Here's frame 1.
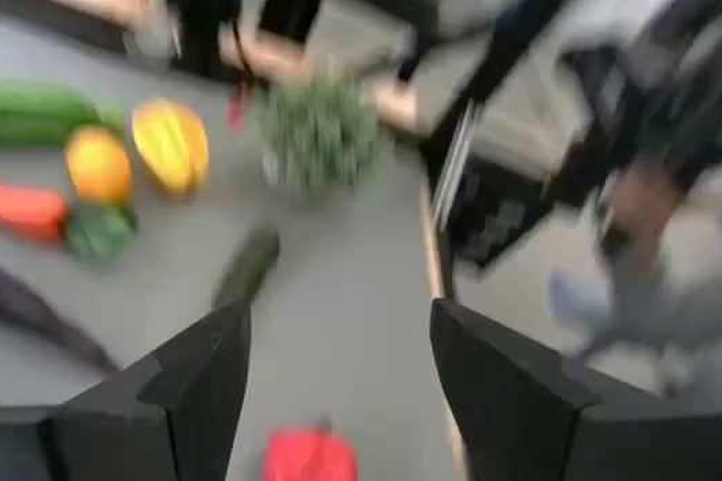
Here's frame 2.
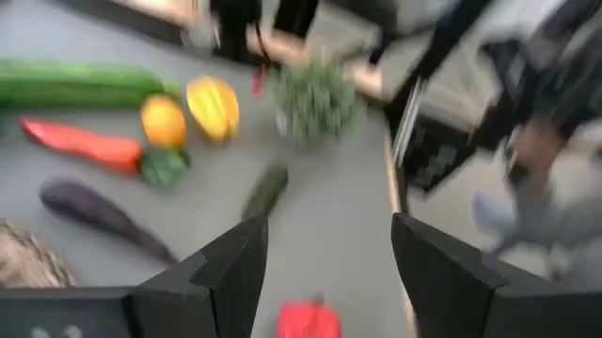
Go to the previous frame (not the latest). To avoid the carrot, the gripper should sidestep right.
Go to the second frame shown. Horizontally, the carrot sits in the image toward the left.
